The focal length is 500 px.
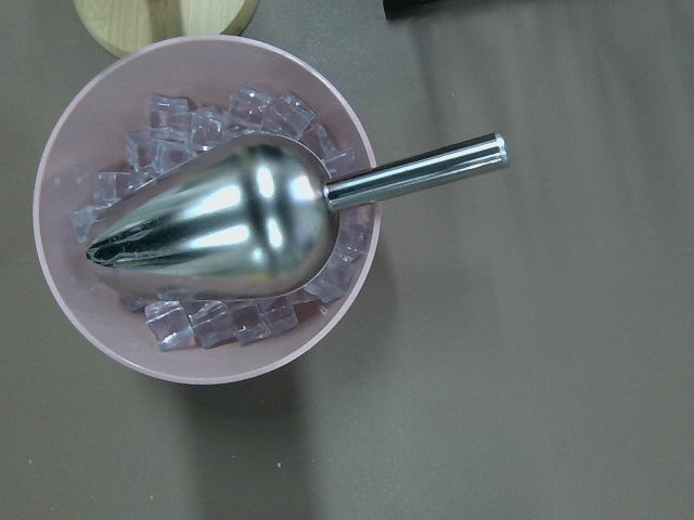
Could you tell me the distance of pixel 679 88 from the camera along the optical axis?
370 millimetres

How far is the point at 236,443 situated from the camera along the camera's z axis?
37.2 cm

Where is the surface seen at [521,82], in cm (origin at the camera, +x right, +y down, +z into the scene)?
(13.0, -13.2, 37.6)

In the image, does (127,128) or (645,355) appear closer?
(127,128)

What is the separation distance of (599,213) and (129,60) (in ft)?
1.089

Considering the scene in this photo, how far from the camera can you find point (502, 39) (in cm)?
37.8

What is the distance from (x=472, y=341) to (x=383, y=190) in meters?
0.162

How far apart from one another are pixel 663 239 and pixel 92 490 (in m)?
0.462

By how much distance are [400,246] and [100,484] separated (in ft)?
0.944

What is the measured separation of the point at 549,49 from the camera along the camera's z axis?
0.376 meters

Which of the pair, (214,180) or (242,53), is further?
(242,53)

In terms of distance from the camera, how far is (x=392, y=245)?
37.4 cm

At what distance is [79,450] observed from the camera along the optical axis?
37.7 centimetres

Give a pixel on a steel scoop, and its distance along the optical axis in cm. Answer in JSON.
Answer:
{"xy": [216, 222], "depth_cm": 27.2}

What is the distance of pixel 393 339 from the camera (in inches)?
14.60

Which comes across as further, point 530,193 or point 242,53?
point 530,193

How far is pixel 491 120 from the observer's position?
0.376 m

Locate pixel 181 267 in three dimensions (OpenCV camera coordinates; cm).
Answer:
(-9.5, 0.5, 28.5)
